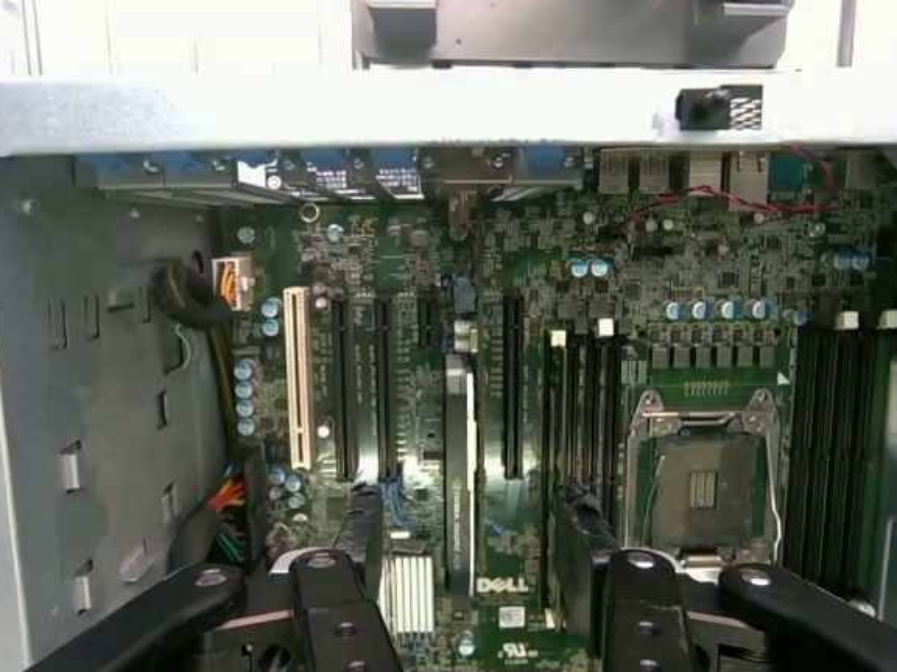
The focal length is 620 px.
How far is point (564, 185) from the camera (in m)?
0.189
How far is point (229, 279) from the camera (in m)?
0.266
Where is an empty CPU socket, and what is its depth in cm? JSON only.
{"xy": [706, 484], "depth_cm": 30.5}
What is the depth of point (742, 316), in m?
0.295
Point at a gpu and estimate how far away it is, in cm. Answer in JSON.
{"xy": [457, 465], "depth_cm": 23.0}
